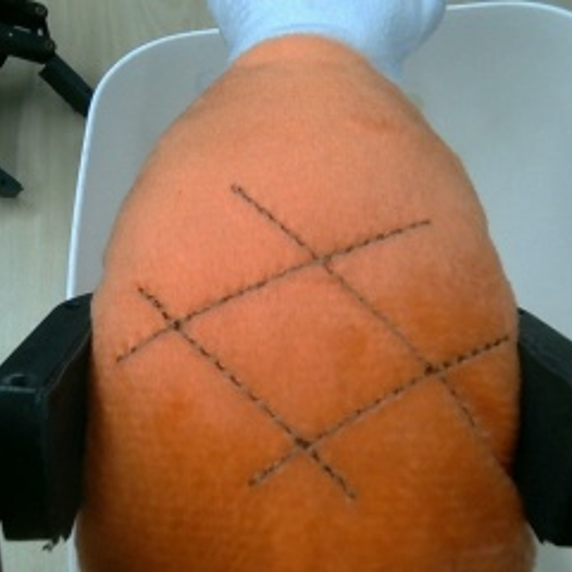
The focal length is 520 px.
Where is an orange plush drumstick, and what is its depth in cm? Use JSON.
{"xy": [301, 346], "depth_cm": 6.7}
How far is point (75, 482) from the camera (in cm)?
7.5
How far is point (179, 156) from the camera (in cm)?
7.9
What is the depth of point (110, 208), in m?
0.178
